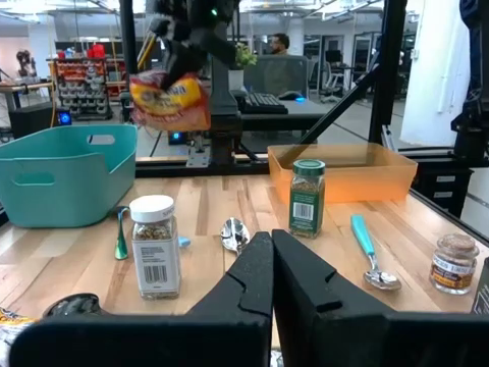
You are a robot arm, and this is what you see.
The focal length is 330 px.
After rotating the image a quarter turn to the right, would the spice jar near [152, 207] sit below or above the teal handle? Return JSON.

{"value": "above"}

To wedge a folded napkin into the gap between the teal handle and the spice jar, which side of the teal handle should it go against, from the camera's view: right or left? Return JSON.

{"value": "left"}

